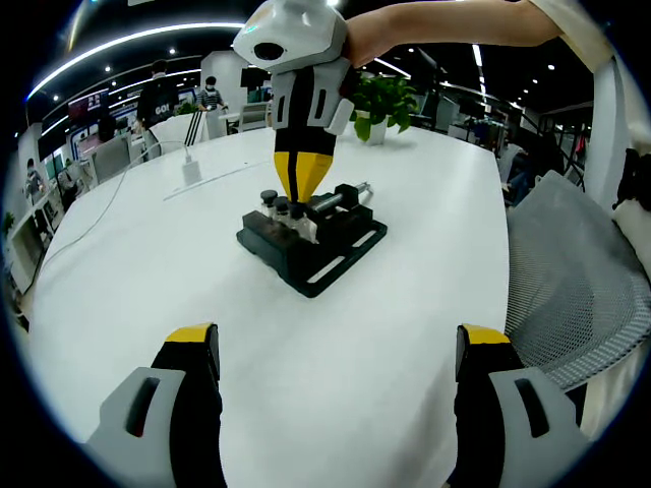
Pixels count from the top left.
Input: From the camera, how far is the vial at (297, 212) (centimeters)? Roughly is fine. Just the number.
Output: 19
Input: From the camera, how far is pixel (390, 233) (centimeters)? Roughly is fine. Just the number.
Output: 28
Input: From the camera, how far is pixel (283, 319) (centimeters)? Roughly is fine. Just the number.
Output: 17
